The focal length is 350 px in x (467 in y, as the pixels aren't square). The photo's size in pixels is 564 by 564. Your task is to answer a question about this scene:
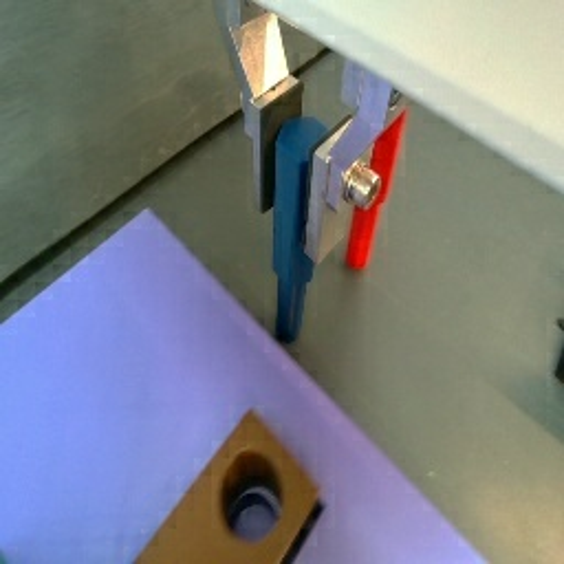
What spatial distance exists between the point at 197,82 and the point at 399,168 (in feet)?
0.578

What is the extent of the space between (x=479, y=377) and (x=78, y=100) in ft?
0.947

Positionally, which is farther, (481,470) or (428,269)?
(428,269)

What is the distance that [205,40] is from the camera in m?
0.291

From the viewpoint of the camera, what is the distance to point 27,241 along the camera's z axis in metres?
0.221

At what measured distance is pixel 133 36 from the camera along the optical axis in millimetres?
257

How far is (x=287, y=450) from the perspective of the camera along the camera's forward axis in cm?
11.0

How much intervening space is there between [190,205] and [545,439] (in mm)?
242

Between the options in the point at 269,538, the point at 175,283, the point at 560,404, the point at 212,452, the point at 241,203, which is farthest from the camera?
the point at 241,203

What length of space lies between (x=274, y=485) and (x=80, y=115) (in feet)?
0.748

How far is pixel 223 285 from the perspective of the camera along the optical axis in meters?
0.223

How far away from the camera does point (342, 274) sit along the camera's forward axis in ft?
0.747

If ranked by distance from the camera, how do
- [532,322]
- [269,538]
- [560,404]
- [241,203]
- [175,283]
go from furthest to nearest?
[241,203], [532,322], [560,404], [175,283], [269,538]

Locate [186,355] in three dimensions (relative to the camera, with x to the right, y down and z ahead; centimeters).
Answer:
(-3.5, 2.1, 13.6)

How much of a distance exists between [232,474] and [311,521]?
28 millimetres

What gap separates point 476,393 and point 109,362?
0.605 ft

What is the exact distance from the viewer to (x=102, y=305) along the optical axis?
0.147 meters

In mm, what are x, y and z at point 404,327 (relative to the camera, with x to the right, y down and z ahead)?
(78, 19, 208)

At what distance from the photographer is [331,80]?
0.350 meters

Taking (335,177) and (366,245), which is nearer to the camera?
(335,177)

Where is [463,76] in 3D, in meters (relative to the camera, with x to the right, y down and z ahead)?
(0.034, -0.028, 0.061)

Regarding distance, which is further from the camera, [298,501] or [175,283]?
[175,283]

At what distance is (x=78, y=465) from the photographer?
0.380 ft
